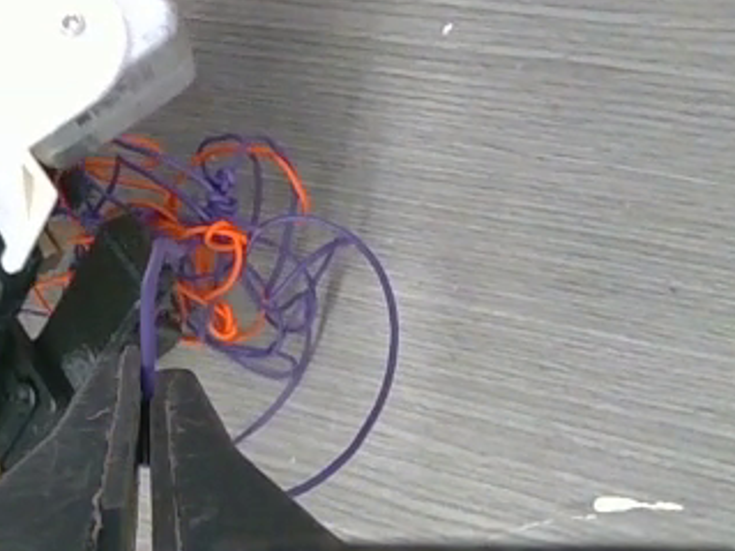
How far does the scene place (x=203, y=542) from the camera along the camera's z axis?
7.8 cm

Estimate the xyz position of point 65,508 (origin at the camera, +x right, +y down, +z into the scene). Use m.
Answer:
(-0.026, 0.020, 0.084)

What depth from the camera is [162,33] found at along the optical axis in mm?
198

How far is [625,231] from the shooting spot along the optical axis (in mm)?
337

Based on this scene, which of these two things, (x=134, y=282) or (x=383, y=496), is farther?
(x=383, y=496)

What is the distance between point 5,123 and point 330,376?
0.180 m

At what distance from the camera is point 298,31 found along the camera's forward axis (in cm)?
35.3

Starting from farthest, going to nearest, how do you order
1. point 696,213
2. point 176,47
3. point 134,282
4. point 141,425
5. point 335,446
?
1. point 335,446
2. point 696,213
3. point 134,282
4. point 176,47
5. point 141,425

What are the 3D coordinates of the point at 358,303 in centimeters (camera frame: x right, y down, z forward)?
(-0.5, 1.0, 35.2)

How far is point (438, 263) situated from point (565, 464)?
0.250 ft

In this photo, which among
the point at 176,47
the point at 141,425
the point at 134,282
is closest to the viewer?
the point at 141,425

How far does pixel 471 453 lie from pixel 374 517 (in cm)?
4.1

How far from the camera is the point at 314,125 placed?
35.3 cm

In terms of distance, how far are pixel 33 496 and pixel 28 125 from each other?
0.130 meters

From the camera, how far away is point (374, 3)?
0.348 m

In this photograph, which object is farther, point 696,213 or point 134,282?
point 696,213

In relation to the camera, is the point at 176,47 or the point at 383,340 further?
the point at 383,340

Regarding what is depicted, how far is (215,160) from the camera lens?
0.359 m

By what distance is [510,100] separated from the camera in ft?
1.120

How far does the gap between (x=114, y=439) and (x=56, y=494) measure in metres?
0.017

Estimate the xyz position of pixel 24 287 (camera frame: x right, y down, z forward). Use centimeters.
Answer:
(-8.2, 0.3, 22.9)

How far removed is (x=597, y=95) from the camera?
0.337 metres

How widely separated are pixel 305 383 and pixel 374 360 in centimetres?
2.6
